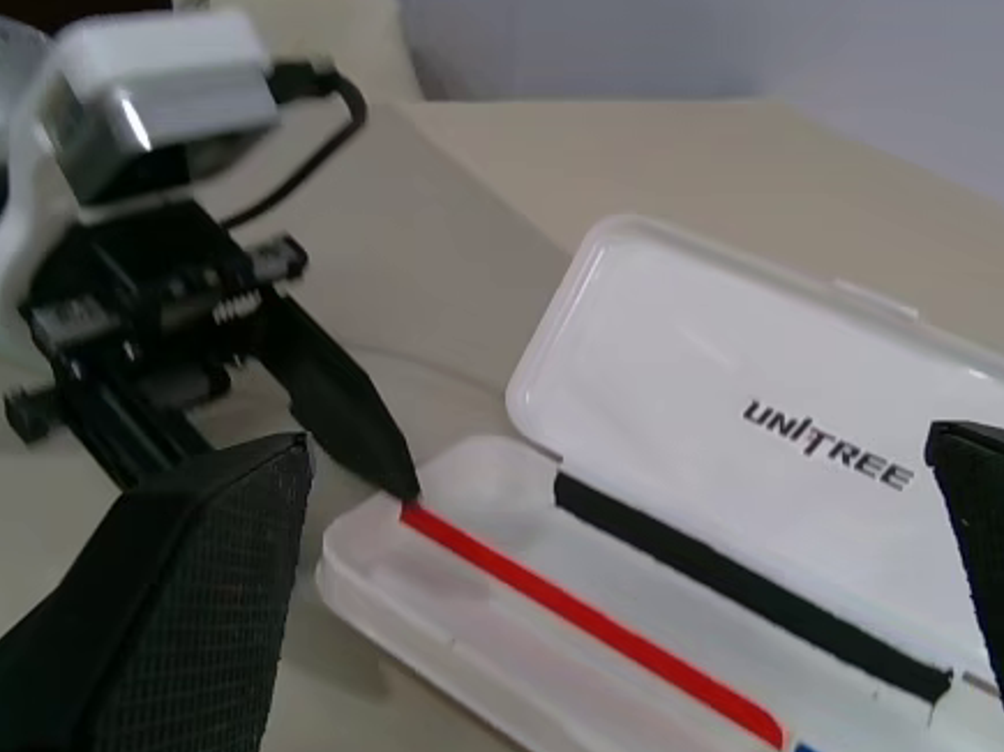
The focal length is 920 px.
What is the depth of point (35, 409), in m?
0.241
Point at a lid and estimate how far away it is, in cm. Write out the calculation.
Location: (751, 400)
Opposite edges: (787, 586), (909, 309)
Apparent size = sqrt((909 - 787)**2 + (586 - 309)**2) = 303 px
True size ~ 8.8 cm
Depth = focal length * true size / apparent size = 920 * 8.8 / 303 = 26.7 cm
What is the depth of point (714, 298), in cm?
29.2
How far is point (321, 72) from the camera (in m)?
0.231
